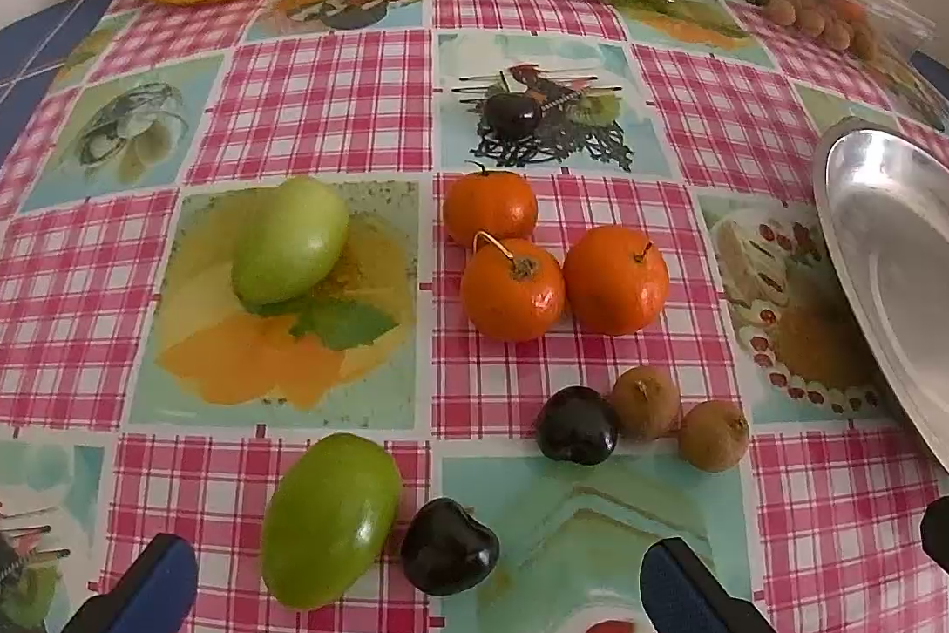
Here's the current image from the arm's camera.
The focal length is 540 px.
estimated width of the dark plum at (x=450, y=546) (centimeters): 2.7
estimated depth of the green mango at (x=332, y=531) (centimeters): 14.1
